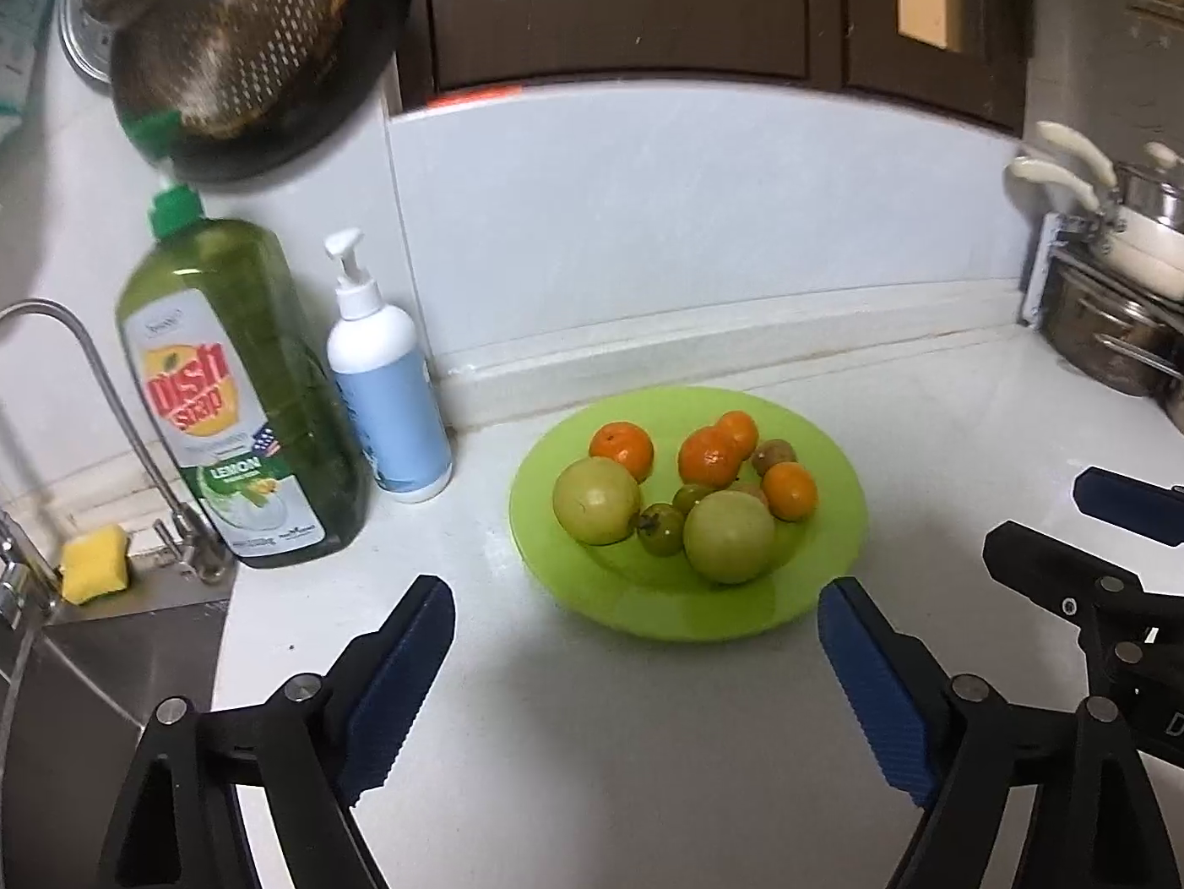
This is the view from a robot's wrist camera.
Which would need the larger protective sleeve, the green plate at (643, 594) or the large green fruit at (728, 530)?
the green plate
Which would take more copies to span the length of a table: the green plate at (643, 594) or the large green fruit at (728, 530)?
the large green fruit
